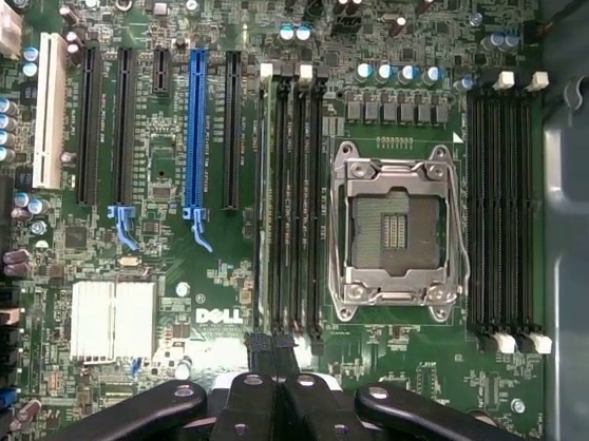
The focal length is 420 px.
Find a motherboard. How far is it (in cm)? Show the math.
Location: (243, 161)
Endpoints: (15, 207), (539, 206)
Size in the image = sqrt((539 - 15)^2 + (207 - 206)^2) = 524 px
True size: about 30.6 cm
Distance from the camera = focal length * true size / size in the image = 420 * 30.6 / 524 = 24.5 cm
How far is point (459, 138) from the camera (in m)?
0.249
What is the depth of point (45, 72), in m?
0.229
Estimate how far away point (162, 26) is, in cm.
24.7
